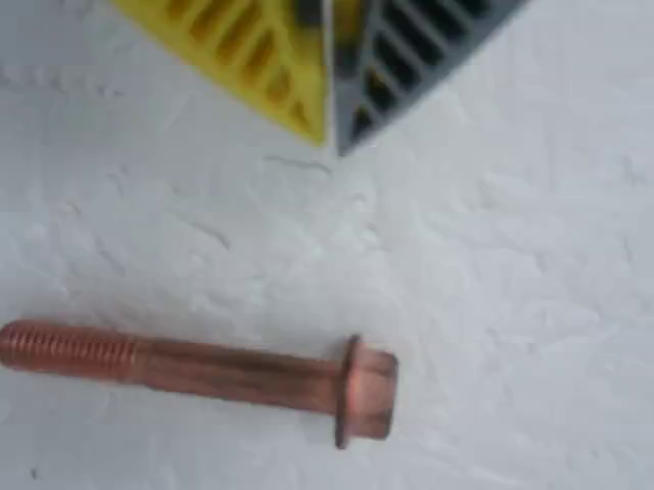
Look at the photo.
camera to the bolt @ [203, 373] distance pls
Answer in cm. Number only.
Answer: 13.7
For this image, determine the depth of the spot at pixel [506, 273]. Answer in cm. Number only.
Answer: 14.9
does the spot at pixel [68, 258] exceed 19 cm in distance from the camera
Return a boolean.
Answer: False
The spot at pixel [179, 175] from the bolt @ [203, 373], distance? Answer in cm. Number only.
Answer: 6.3
Depth estimate for the spot at pixel [517, 152], please. Answer in cm. Number only.
Answer: 14.8
Quick one: depth of the spot at pixel [627, 372]? Answer in cm. Number only.
Answer: 14.8
Give an estimate of the distance between the spot at pixel [627, 372] and the spot at pixel [419, 276]. Answer in cm. Number only.
Answer: 7.3
